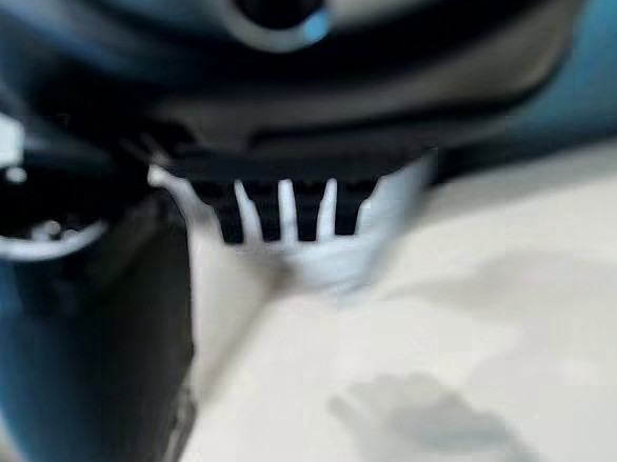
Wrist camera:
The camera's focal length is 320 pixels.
**Could you estimate how far the spot at pixel [315, 197] is from the camera? A rough figure will do.**
4 inches.

**camera to the spot at pixel [183, 216] longer than camera to the spot at pixel [88, 402]? (yes/no)**
Yes.

**Camera-to-spot at pixel [53, 258] range? A rough figure will do.**
2 inches.

**Along the viewing direction, how far away is the spot at pixel [174, 226]? A rough figure will do.**
3 inches.

**Need depth of the spot at pixel [26, 134] from the camera. A rough figure will do.**
2 inches.

**How far into the scene is the spot at pixel [306, 161], counting from the camera? A rough figure will do.**
3 inches.

